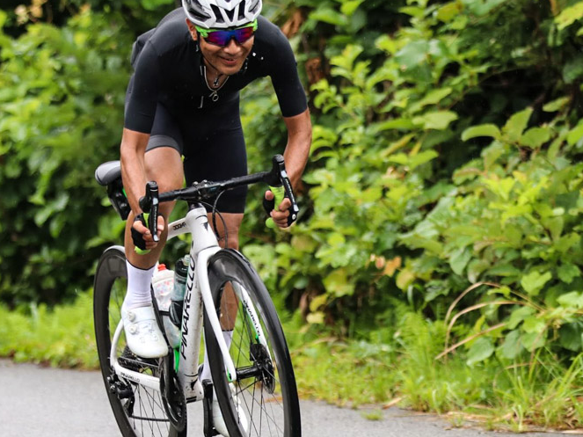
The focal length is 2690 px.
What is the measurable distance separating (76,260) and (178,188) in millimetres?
12117

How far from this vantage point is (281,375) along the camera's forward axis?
982 cm

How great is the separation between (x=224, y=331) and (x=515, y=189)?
203 inches

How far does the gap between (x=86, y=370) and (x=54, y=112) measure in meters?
2.56

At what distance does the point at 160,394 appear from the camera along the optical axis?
37.5 feet

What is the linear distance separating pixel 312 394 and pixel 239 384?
593cm

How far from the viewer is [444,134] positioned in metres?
17.4

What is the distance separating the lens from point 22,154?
22922mm

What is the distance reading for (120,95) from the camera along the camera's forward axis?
2166cm

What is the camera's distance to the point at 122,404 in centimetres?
1262

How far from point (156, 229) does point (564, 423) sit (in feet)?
12.5

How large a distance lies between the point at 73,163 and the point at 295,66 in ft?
34.6

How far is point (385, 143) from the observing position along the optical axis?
59.6ft

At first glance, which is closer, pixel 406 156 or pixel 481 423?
pixel 481 423

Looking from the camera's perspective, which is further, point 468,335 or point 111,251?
point 468,335

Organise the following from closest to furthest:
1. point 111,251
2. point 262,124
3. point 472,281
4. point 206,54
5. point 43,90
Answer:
1. point 206,54
2. point 111,251
3. point 472,281
4. point 262,124
5. point 43,90

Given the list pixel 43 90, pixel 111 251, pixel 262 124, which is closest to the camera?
pixel 111 251

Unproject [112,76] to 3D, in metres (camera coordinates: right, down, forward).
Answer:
(-1.43, -1.13, 21.51)

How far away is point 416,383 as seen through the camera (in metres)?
15.4

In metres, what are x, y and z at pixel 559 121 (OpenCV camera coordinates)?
(1.71, -0.62, 17.20)

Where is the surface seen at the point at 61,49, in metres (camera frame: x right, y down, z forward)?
(-1.88, -1.37, 21.91)

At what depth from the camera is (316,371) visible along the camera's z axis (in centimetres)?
1687

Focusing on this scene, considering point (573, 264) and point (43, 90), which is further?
point (43, 90)
